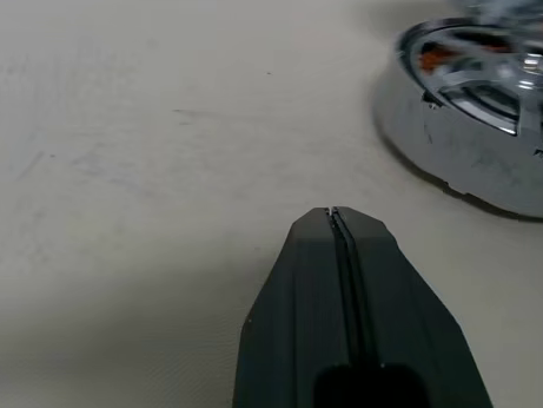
The spoked rotor at pixel (521, 105) appears at a camera distance of 12.7 centimetres.
The spot at pixel (500, 206) appears at a camera distance of 13.4 centimetres.
The spot at pixel (134, 287) appears at a camera distance of 11.0 centimetres.
The spot at pixel (72, 190) appears at a camera distance of 13.2 centimetres.
The spot at pixel (306, 284) appears at a camera distance of 7.0 centimetres.
The spot at pixel (337, 300) appears at a camera distance of 6.7 centimetres.
